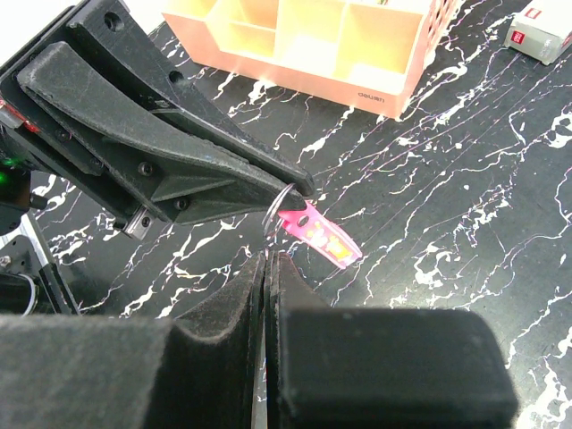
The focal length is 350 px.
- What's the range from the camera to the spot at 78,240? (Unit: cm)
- approx. 46.3 centimeters
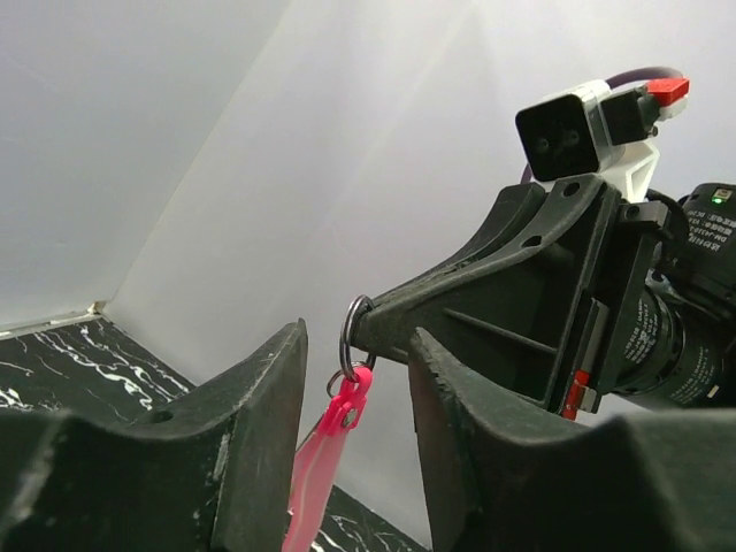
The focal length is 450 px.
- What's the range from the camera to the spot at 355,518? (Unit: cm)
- approx. 63.9 centimeters
